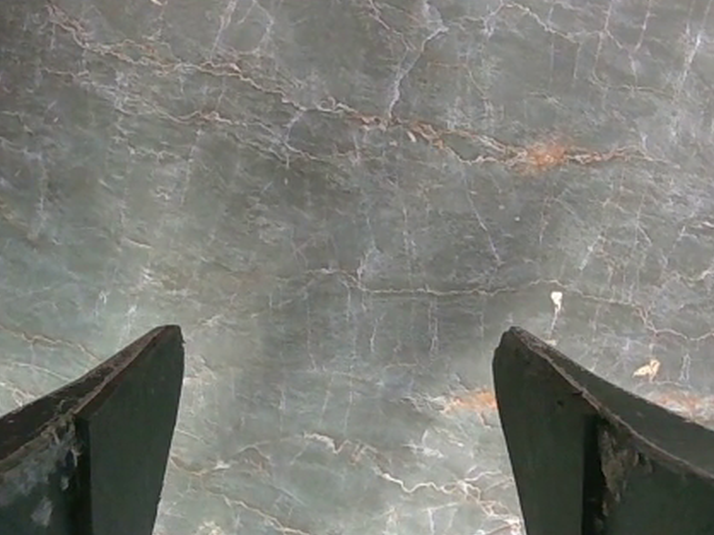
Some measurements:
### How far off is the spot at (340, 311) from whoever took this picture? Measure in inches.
10.4

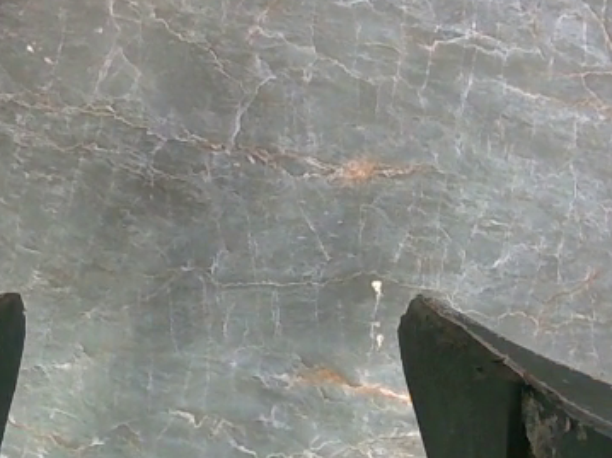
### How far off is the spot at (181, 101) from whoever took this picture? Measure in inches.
12.5

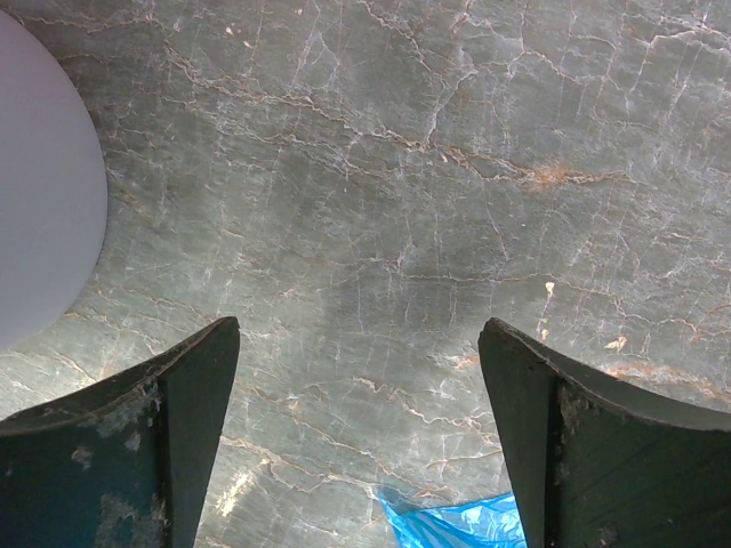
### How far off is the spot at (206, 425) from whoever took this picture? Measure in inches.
4.7

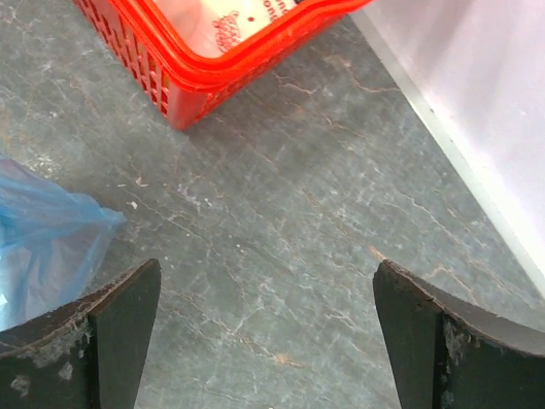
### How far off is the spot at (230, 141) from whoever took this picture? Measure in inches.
17.8

